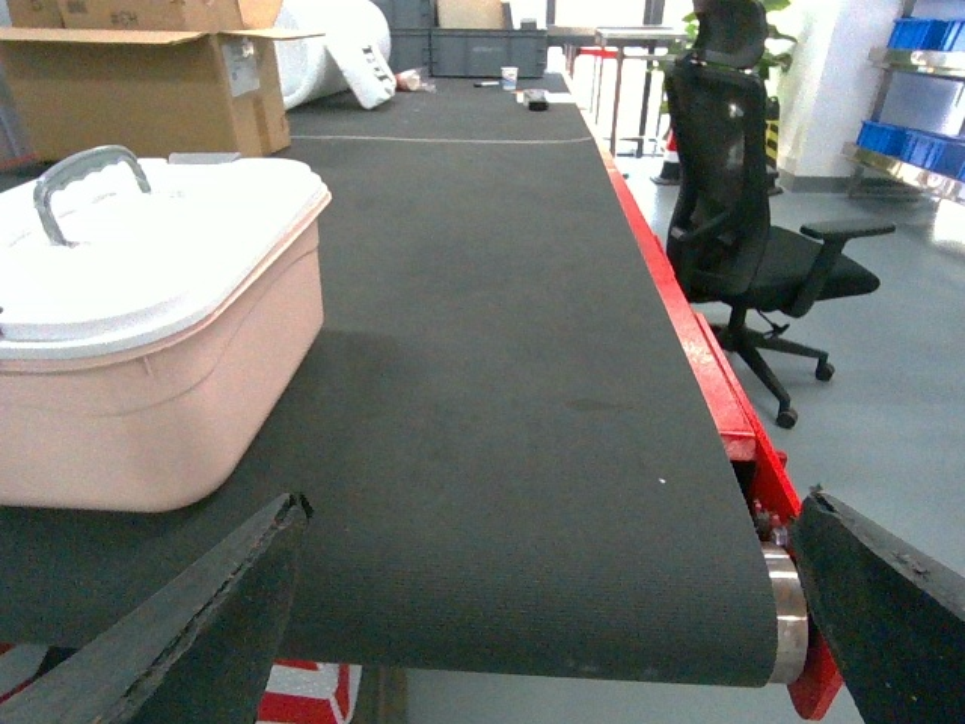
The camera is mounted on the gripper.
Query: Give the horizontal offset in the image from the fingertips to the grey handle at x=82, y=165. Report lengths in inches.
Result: Left 11.4 in.
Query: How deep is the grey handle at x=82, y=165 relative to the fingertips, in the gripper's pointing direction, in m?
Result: 0.341 m.
